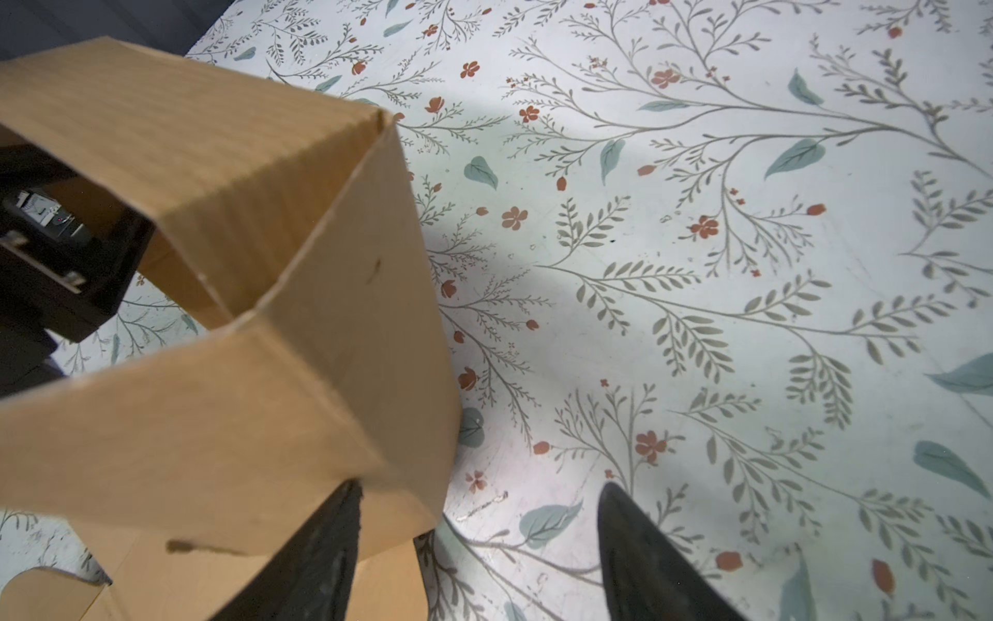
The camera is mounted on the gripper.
How far across, left or right, is the cardboard @ (x=256, y=214) from the jaws? I need it in cm.
Answer: Left: 3.6 cm.
What depth does the camera see the cardboard @ (x=256, y=214) at? I need it in cm.
Answer: 5.9 cm.
How far do you have to raise or lower the gripper, in its own frame, to point straight at the cardboard @ (x=256, y=214)? I need it in cm.
Answer: Up: 7.3 cm.
